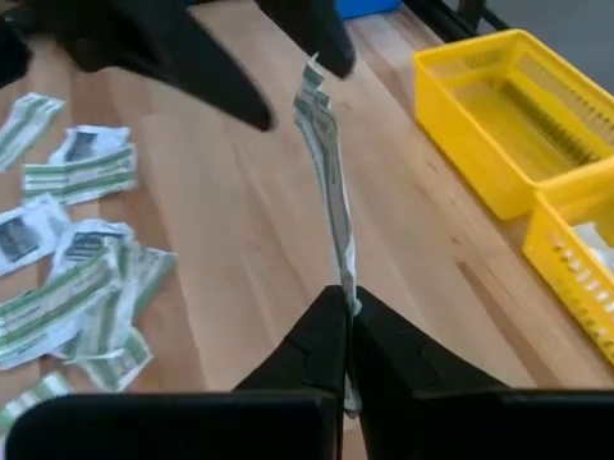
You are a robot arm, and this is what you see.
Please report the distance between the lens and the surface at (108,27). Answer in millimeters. Approx. 132 mm.
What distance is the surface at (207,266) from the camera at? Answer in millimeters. Approx. 281 mm.
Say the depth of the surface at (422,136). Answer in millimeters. Approx. 355 mm.
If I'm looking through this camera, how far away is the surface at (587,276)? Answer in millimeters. Approx. 233 mm.
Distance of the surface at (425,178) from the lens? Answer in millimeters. Approx. 328 mm.
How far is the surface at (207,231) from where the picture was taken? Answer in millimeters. Approx. 297 mm.
